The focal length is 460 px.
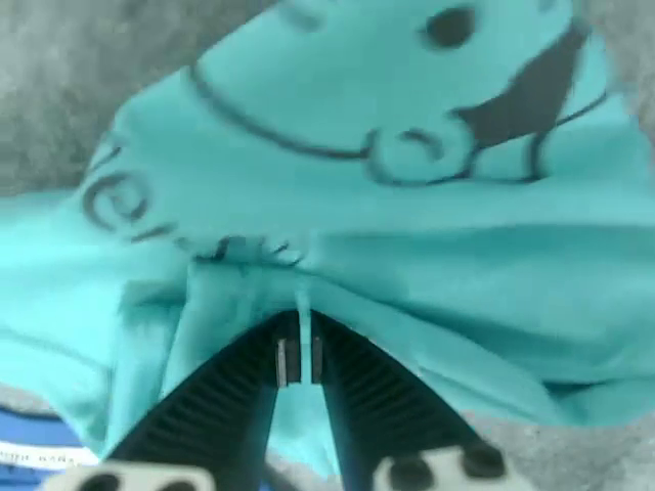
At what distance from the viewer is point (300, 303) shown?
0.134 metres

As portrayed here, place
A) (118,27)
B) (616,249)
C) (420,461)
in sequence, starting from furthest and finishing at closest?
(616,249), (118,27), (420,461)

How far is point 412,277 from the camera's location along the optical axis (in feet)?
0.435

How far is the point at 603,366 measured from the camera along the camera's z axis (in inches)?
5.72

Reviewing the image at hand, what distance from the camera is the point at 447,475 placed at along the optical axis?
7.3cm

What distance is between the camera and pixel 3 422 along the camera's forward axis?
0.163 metres

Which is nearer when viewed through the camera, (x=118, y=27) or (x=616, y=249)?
(x=118, y=27)

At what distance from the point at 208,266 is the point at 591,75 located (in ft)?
0.369

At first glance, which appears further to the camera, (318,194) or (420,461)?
(318,194)

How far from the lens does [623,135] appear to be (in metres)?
0.124

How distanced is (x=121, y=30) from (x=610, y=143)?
0.418 feet

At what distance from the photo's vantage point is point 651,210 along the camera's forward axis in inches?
5.04

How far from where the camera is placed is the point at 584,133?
123 millimetres

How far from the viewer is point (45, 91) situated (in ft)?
0.372

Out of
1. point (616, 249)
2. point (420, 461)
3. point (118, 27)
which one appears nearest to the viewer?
point (420, 461)

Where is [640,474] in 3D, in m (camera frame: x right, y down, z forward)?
(0.152, 0.110, 0.221)

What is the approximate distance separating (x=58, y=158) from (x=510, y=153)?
0.119 m

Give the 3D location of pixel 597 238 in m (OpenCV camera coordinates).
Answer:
(0.077, -0.002, 0.132)

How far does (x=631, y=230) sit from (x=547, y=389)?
0.184 ft

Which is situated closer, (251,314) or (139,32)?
(139,32)

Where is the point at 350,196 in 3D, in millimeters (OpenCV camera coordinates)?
(7, -13, 124)

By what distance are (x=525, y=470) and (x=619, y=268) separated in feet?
0.407

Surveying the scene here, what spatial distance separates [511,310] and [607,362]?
3.8 cm
